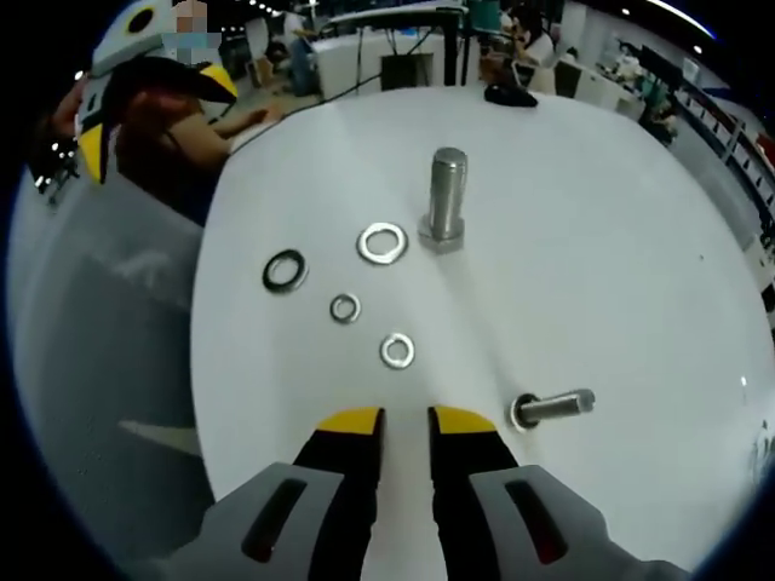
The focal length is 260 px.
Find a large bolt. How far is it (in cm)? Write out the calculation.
Location: (447, 194)
Edge pixels: (429, 192), (463, 199)
Apparent size = sqrt((463 - 429)^2 + (199 - 192)^2) = 35 px
Actual size ≈ 1.9 cm
Depth = focal length * actual size / apparent size = 260 * 1.9 / 35 = 14.1 cm
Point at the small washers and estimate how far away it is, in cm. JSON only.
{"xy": [397, 352], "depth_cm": 14.0}
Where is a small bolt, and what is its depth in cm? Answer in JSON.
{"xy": [550, 406], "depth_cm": 8.4}
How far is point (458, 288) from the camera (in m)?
0.156
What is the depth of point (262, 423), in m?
0.122
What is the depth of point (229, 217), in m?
0.209
